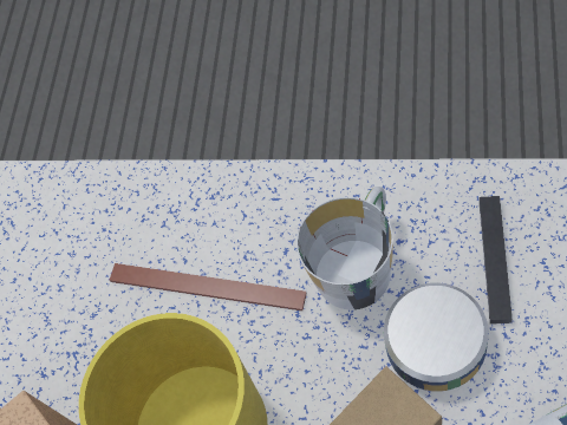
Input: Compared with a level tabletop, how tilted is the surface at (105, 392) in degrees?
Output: 88
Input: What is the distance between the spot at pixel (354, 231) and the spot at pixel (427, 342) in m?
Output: 0.127
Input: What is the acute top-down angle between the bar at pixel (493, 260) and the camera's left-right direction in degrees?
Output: 89
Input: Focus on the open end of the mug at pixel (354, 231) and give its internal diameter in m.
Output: 0.077
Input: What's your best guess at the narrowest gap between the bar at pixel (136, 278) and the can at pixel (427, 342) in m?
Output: 0.077
